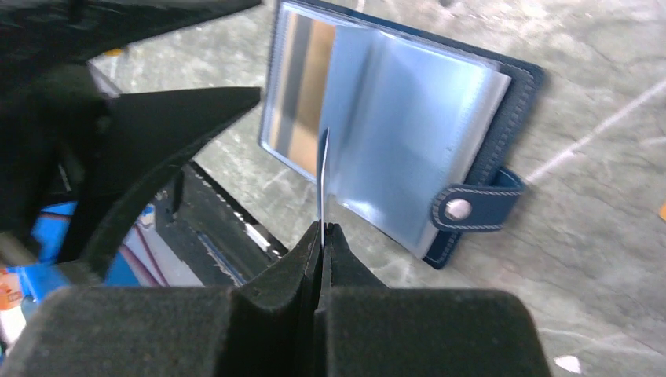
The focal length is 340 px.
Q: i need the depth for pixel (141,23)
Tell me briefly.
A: 11.2 centimetres or so.
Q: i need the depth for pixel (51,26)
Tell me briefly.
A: 9.1 centimetres or so.
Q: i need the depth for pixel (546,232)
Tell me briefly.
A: 14.7 centimetres or so.
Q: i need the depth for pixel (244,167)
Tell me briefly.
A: 27.8 centimetres or so.
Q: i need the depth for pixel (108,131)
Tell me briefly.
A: 15.8 centimetres or so.
